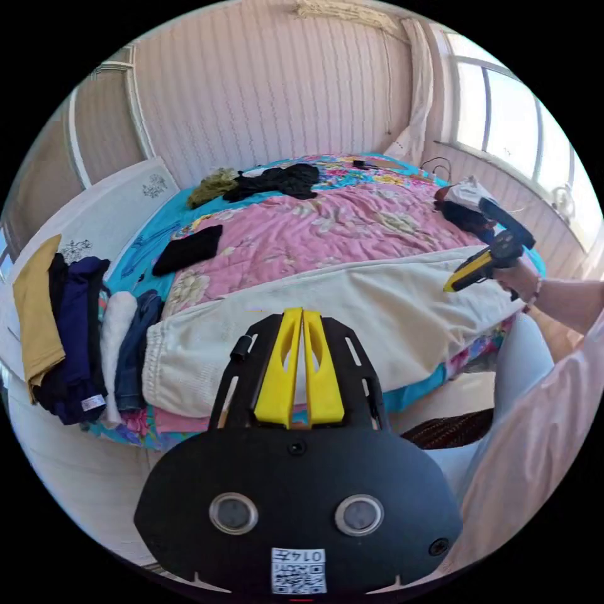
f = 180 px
<question>Estimate the distance between the camera and the spot at (241, 450).</question>
<answer>1.7 in.</answer>
<question>Tell me how far into the scene the spot at (241, 160) sits, measured from the camera.</question>
<answer>52.9 in.</answer>
<question>Which is further off, the spot at (229, 222) or the spot at (447, 234)?</question>
<answer>The spot at (229, 222).</answer>
<question>How far apart, point to point, are the spot at (241, 450) and the spot at (243, 408)?</question>
<answer>0.7 in.</answer>
